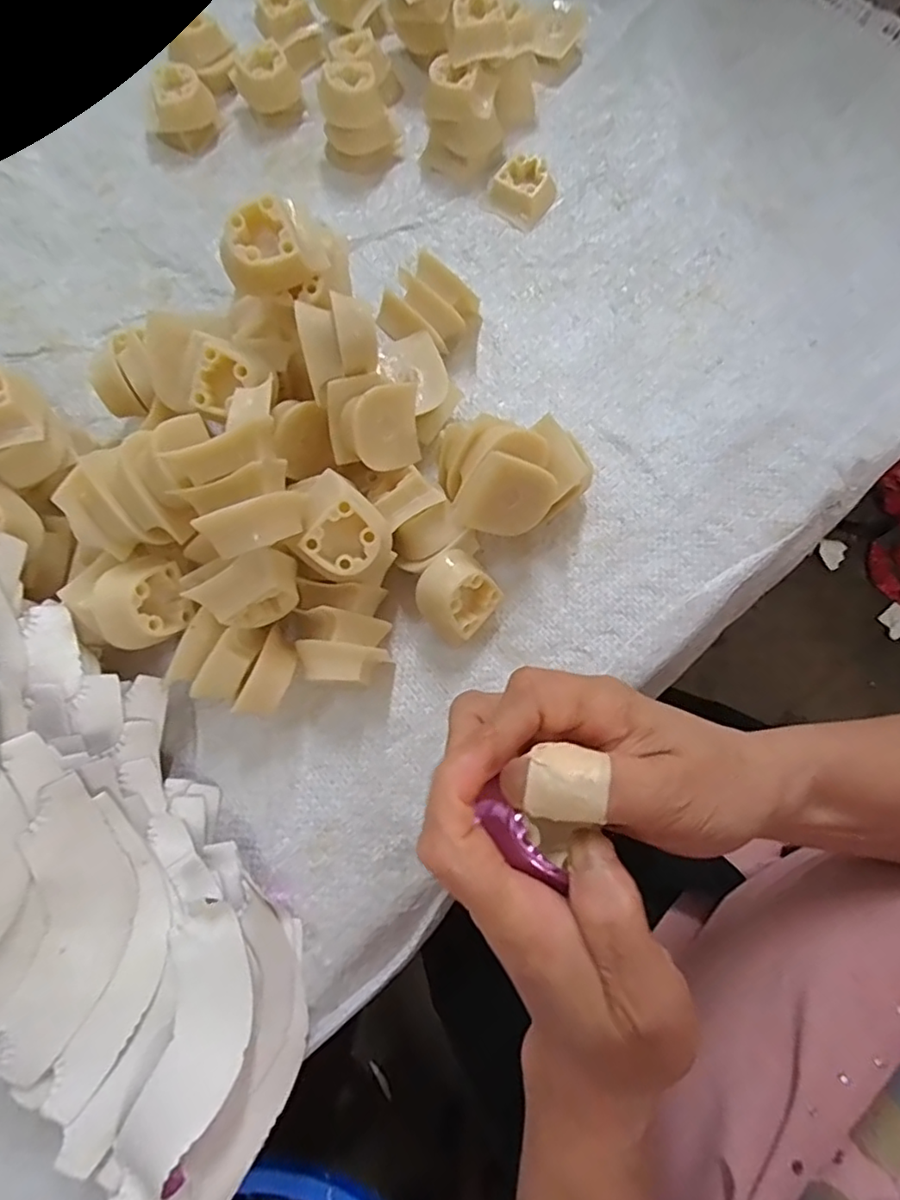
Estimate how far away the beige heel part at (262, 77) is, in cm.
41.2
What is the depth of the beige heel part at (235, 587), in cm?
26.4
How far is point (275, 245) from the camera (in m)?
0.275
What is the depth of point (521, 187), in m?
0.380
